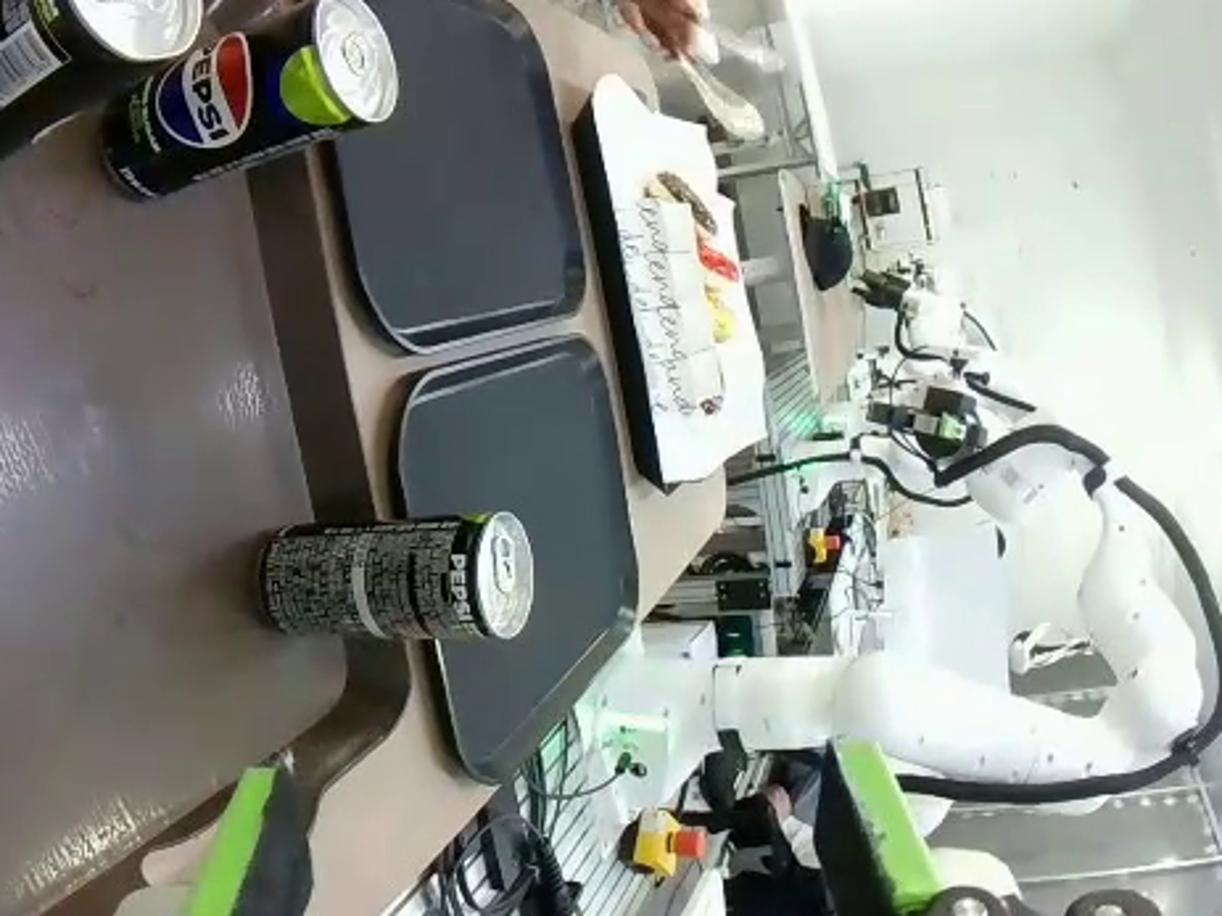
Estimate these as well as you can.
Input: Looking at the picture, what's the actual width of the silver-topped can located at x=413, y=576? Tell me briefly.
Output: 4.8 centimeters, roughly.
Input: Could you work out the distance between the silver-topped can located at x=413, y=576 and the brown tray located at x=43, y=410? Tell me briefly.
Output: About 15.8 centimeters.
Input: Report the longest visible dimension of the silver-topped can located at x=413, y=576. Tell me briefly.
Output: Approximately 12.1 centimeters.
